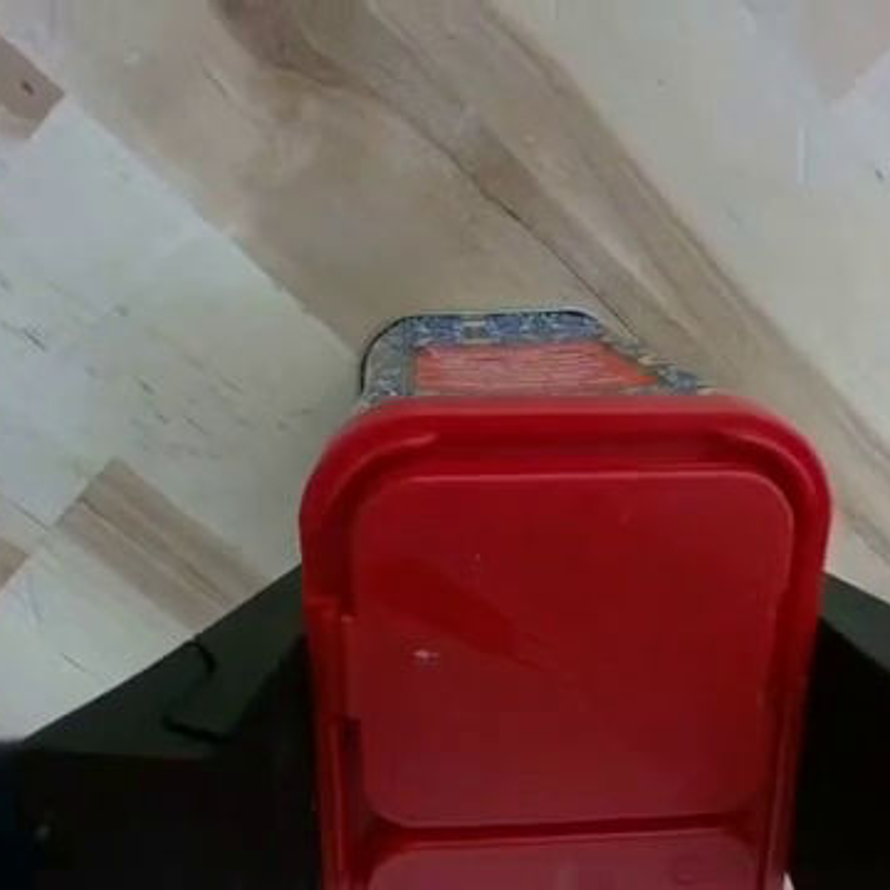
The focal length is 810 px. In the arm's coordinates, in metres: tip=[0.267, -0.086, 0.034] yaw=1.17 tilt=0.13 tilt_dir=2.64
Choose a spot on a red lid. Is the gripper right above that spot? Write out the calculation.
Red lid: at (559, 619)
Where the gripper would land: (553, 574)
Gap right in the image ≈ -0.003 m
Gap up in the image ≈ 0.011 m, ignoring height (the point only appears below the landing spot because of the viewpoint)
Image right, in the arm's axes = (cos(yaw), sin(yaw)) = (cos(1.17), sin(1.17)) = (0.390, 0.921)
Image up, in the arm's axes = (-sin(yaw), cos(yaw)) = (-0.921, 0.390)
Move = gap right × image right + gap up × image up = -0.003 × (0.390, 0.921) + 0.011 × (-0.921, 0.390) = (-0.011, 0.002) m
Goal = tip + move = (0.267, -0.086) + (-0.011, 0.002) = (0.256, -0.084) m
Distance to move = √((-0.011)² + 0.002²) = 0.011 m
Lined up (within 0.02 m)? 0.011 < 0.02, so yes
